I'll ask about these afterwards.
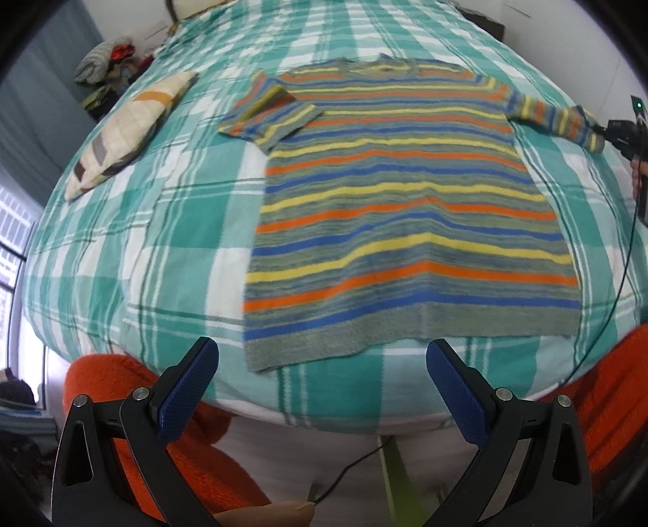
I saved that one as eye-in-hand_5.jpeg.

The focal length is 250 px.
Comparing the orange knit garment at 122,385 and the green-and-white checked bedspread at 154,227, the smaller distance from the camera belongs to the orange knit garment.
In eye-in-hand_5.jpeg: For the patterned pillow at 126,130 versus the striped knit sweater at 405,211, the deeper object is the patterned pillow.
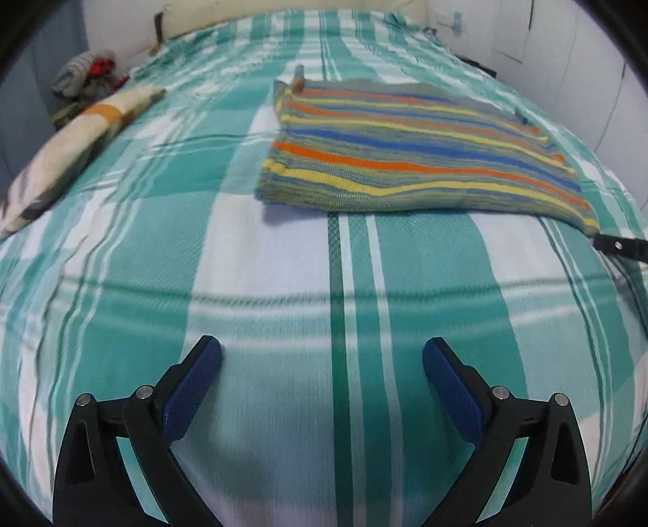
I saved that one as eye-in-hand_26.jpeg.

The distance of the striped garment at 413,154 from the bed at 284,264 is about 14.7 centimeters.
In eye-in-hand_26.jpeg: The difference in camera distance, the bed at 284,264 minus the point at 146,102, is -17.2 centimeters.
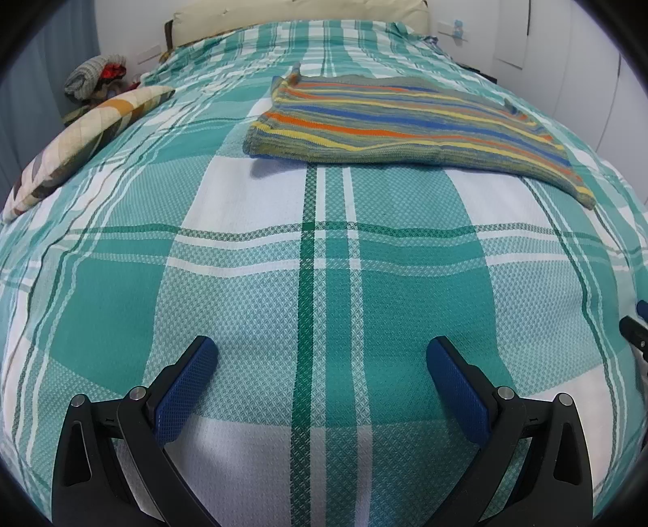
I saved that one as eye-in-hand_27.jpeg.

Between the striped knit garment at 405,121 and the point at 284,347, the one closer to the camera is the point at 284,347.
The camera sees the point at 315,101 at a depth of 22.6 centimeters.
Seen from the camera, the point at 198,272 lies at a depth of 11.4 centimeters.
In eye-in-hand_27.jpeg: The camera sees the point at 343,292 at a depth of 10.5 centimeters.
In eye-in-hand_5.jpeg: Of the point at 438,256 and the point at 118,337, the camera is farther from the point at 118,337.
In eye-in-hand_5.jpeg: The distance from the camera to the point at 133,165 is 35.7 centimeters.
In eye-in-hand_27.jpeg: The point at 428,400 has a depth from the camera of 7.8 centimeters.
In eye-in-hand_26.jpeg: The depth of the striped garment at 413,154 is 18.9 centimeters.
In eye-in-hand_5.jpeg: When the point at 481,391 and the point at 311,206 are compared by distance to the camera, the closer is the point at 481,391.
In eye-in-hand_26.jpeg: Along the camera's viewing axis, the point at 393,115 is 23.8 centimeters out.
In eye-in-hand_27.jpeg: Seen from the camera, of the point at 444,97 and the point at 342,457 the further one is the point at 444,97.
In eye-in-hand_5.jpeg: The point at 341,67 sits 35.6 centimeters from the camera.
